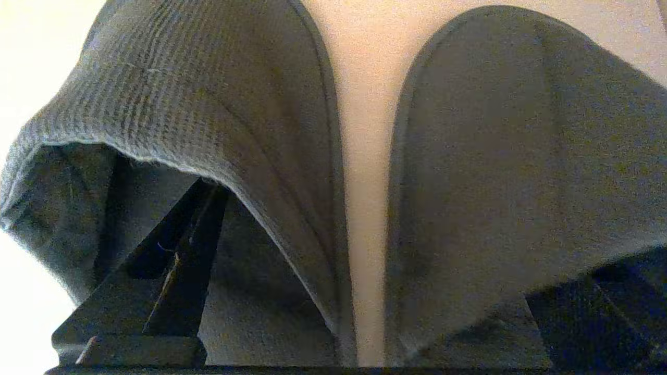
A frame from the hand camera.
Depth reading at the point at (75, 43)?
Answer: 156 mm
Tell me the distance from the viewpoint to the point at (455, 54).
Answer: 138 mm
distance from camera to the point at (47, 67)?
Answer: 154 mm
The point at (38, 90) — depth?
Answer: 151 mm
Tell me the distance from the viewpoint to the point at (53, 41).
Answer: 157 mm
